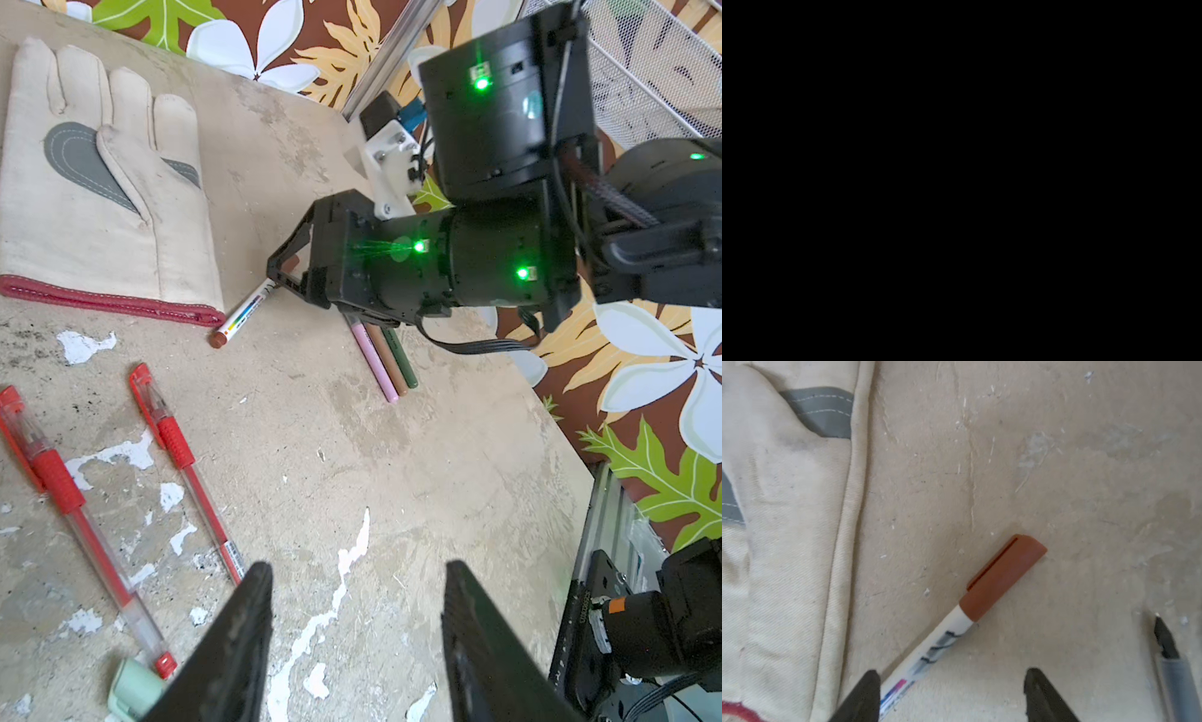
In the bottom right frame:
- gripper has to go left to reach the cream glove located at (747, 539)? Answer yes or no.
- yes
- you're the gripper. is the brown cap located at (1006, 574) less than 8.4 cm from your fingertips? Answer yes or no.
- yes
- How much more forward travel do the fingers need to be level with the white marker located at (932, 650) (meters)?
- 0.021 m
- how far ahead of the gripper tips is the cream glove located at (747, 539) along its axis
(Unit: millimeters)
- 56 mm
